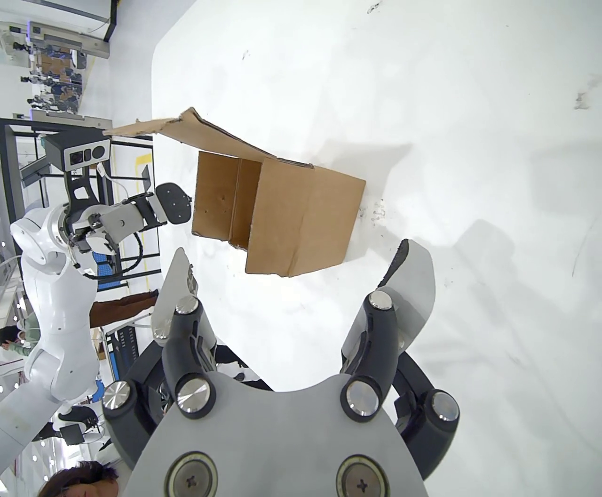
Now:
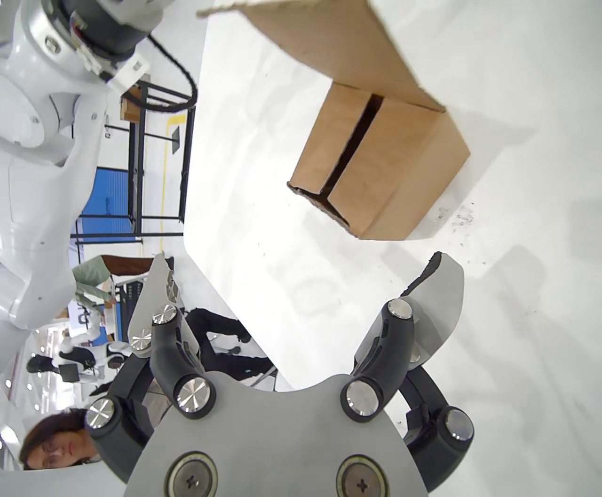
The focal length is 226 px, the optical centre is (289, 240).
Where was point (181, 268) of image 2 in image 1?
hidden
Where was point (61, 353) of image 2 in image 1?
[60, 415]
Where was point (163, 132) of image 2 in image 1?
[132, 173]
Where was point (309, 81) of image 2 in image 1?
[242, 115]
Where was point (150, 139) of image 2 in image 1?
[119, 182]
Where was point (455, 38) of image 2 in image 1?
[345, 62]
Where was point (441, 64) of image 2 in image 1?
[338, 86]
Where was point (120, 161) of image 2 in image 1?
hidden
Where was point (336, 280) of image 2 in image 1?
[295, 288]
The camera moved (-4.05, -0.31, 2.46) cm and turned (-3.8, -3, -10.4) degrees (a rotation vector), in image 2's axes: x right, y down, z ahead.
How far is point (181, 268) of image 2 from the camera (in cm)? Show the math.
Same point in image 1: hidden, so can't triangulate
Depth ≈ 259.6 cm
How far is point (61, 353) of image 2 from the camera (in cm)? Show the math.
Same point in image 1: (60, 415)
Lens distortion: too large to triangulate
Depth ≈ 164.4 cm
